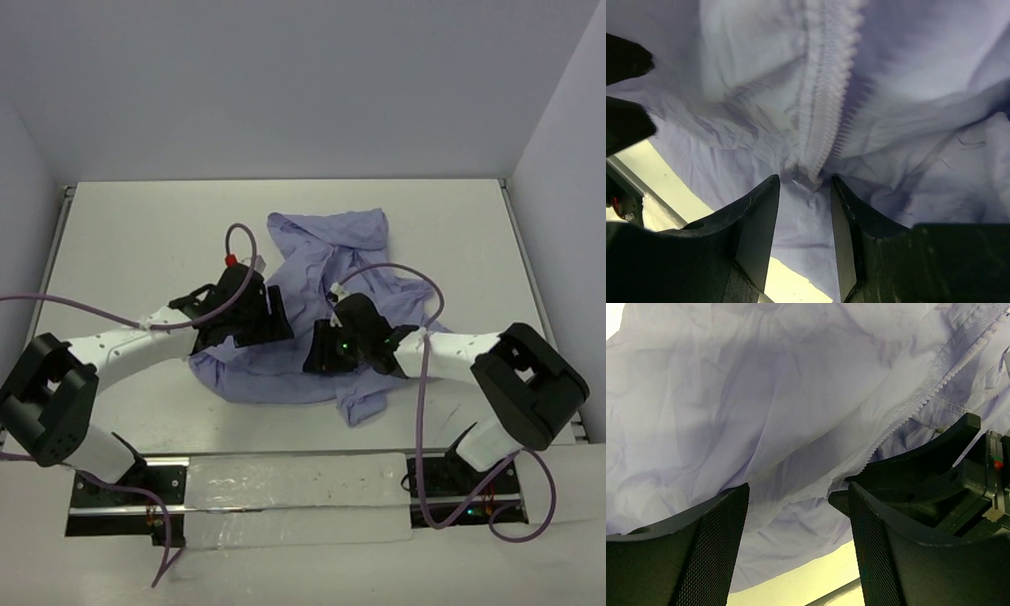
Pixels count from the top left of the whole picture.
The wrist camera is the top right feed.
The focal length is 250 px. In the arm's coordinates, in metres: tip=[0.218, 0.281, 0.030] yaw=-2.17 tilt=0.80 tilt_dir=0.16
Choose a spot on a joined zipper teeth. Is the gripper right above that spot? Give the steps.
Joined zipper teeth: pixel (824, 107)
Where the gripper would land: (804, 180)
Gap right in the image ≈ 0.029 m
Gap up in the image ≈ 0.049 m
Image right, in the arm's axes = (cos(yaw), sin(yaw)) = (cos(-2.17), sin(-2.17)) = (-0.564, -0.826)
Image up, in the arm's axes = (-sin(yaw), cos(yaw)) = (0.826, -0.564)
Move = gap right · image right + gap up · image up = 0.029 · (-0.564, -0.826) + 0.049 · (0.826, -0.564) = (0.024, -0.052) m
New position = tip + move = (0.218, 0.281) + (0.024, -0.052) = (0.242, 0.229) m
Length of the move = √(0.024² + (-0.052)²) = 0.057 m
Lined up (within 0.02 m)? 0.057 ≥ 0.02, so no
